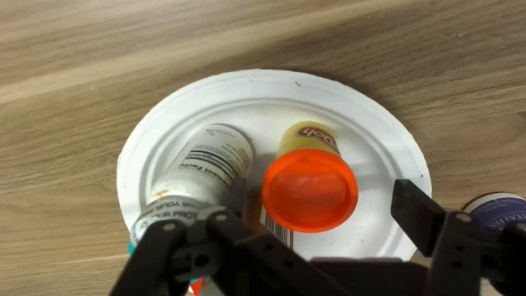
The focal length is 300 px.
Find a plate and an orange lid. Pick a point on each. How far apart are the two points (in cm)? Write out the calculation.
Plate: at (258, 100), depth ~ 17.3 cm
Orange lid: at (309, 190), depth ~ 16.1 cm
Difference in the image plane ~ 5.7 cm
Depth difference = 17.3 - 16.1 = 1.2 cm
Straight-line distance = sqrt(difference in the image plane**2 + depth difference**2) = sqrt(5.7**2 + 1.2**2) = 5.8 cm
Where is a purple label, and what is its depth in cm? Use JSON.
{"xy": [501, 211], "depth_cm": 19.6}
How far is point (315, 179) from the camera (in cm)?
15.7
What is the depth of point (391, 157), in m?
0.185
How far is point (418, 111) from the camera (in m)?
0.189
